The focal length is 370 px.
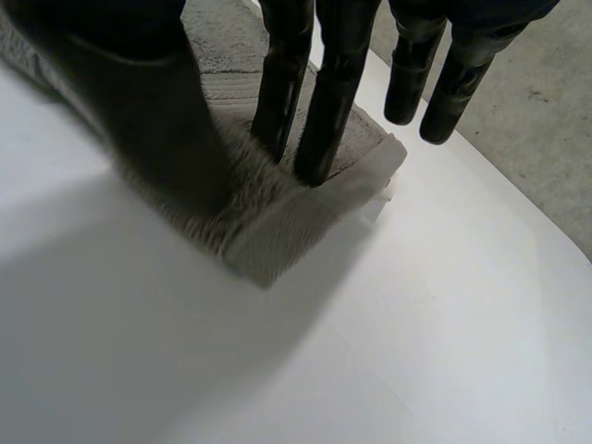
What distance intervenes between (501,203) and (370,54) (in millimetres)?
313

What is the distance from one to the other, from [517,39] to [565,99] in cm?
10.9

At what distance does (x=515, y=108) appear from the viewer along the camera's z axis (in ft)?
1.774

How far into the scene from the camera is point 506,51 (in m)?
0.524

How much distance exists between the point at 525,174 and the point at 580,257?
0.142 metres

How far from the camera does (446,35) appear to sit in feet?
1.812

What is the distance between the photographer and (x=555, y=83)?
508 mm

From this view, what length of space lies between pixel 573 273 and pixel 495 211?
127 millimetres

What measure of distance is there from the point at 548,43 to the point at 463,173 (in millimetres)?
218

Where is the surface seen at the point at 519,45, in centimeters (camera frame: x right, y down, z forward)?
(32.3, -24.7, 51.4)

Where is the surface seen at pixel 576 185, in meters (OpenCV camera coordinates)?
(0.419, -0.049, 0.532)

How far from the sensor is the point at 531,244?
18.13 inches

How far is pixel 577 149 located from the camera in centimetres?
51.8

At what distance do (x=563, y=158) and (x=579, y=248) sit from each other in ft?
0.464

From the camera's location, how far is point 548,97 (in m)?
0.516

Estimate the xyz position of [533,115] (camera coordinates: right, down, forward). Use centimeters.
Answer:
(35.4, -15.3, 53.2)

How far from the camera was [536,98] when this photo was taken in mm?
524

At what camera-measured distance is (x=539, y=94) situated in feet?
1.708
